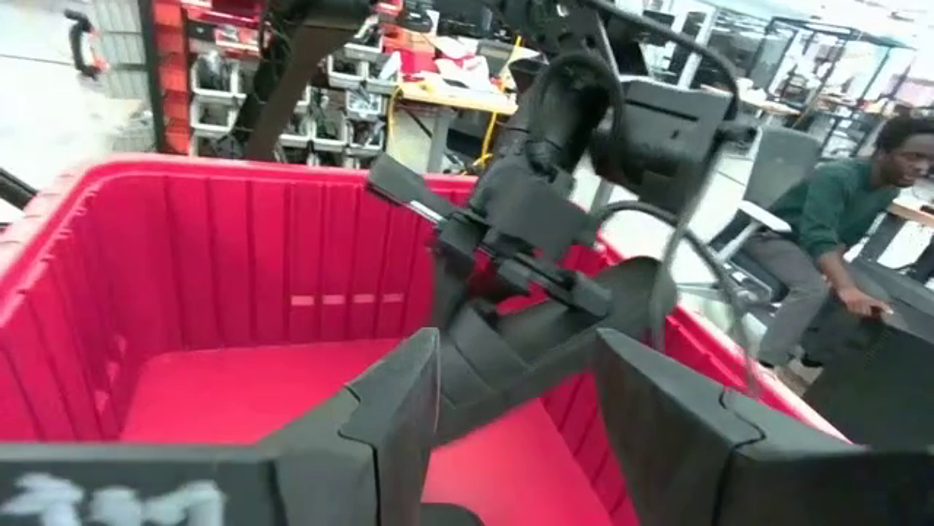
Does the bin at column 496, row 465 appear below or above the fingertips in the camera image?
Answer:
below
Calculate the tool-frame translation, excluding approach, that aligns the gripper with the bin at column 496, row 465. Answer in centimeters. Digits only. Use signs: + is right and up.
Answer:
1.4, -26.5
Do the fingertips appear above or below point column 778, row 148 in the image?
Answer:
below
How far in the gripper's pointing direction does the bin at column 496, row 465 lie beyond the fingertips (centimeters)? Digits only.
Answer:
24.3
